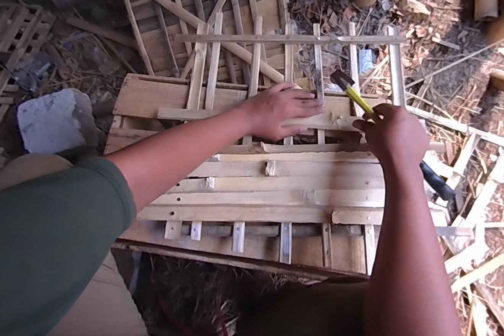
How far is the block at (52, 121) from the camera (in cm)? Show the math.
Endpoints: (18, 129), (93, 117)
Physical span ≈ 23.5 cm
Span in the image = √((93 − 18)² + (129 − 117)²) = 76 px
Focal length ≈ 260 px
Distance from the camera = focal length × physical span ÷ span in the image = 260 × 23.5 ÷ 76 = 80.4 cm
